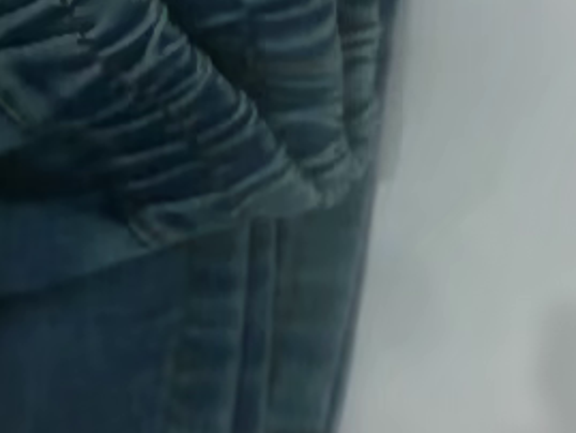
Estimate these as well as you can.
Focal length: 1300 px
Say the depth of the spot at pixel 305,301. In inches, please. Return JSON.
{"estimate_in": 13.4}
camera to the spot at pixel 367,97 distance pls
In inches, please. Return JSON.
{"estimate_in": 13.2}
distance the spot at pixel 305,301 and the spot at pixel 551,168
In inches, please. Return JSON.
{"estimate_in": 2.8}
Between the spot at pixel 367,97 and the spot at pixel 551,249, what's the distance? In inches, please. Return JSON.
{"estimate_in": 2.4}
What is the distance between the camera and the spot at pixel 551,249? In inches, please. Return JSON.
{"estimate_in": 13.4}
Looking at this photo, what's the depth of the spot at pixel 365,232? In inches, please. Return JSON.
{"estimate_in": 13.6}
Could you estimate how far the spot at pixel 478,269 is from the camera? In inches, please. Return JSON.
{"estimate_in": 13.5}
